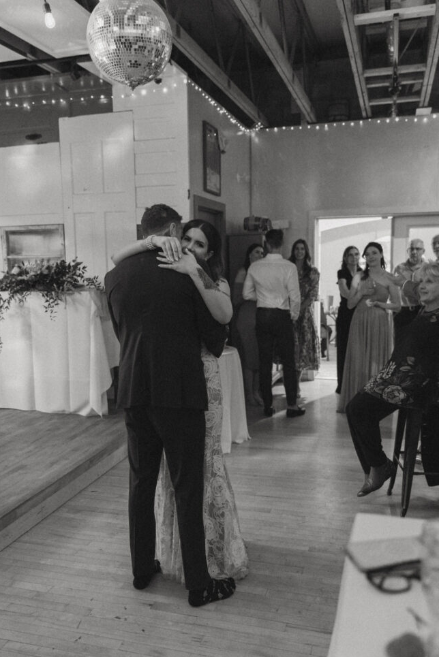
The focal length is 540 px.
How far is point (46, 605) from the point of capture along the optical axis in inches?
86.8

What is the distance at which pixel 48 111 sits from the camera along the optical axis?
20.5 ft

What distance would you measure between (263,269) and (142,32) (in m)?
2.65

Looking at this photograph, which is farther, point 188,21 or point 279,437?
point 188,21

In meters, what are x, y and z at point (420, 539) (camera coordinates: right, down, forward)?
(0.34, 0.36, 0.92)

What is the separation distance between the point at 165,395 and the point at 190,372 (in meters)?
0.13

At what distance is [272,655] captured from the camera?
190 cm

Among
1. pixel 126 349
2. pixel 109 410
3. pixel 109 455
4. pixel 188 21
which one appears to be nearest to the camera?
pixel 126 349

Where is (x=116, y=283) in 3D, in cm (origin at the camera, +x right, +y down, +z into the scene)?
(-38, -17, 202)

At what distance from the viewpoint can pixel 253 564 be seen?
8.18ft

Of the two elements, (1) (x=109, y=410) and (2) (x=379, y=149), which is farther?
(2) (x=379, y=149)

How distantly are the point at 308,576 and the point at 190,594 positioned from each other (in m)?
0.54

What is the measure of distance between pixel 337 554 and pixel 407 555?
1.81 m

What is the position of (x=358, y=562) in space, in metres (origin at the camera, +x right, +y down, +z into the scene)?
(0.23, 0.39, 0.91)

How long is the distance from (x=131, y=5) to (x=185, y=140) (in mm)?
2531

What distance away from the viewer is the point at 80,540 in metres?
2.73

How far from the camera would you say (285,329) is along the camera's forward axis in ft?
16.0

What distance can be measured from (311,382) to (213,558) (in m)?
4.43

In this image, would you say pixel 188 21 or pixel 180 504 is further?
pixel 188 21

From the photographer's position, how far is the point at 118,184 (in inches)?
207

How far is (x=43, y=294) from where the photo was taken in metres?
4.34

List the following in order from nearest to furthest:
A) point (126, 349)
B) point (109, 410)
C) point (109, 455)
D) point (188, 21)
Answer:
point (126, 349), point (109, 455), point (109, 410), point (188, 21)

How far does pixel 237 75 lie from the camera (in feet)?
23.2
